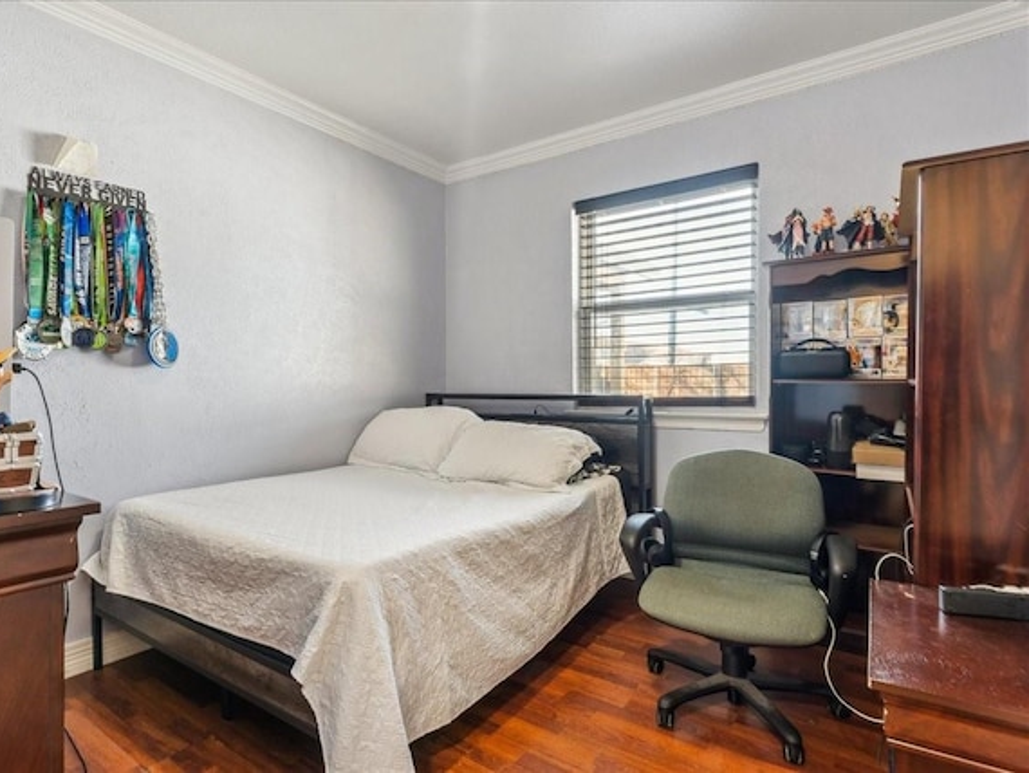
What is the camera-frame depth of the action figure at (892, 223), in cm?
240.2
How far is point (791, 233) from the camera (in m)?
2.604
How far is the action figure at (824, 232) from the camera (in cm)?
252.9
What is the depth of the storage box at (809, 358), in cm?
244.1
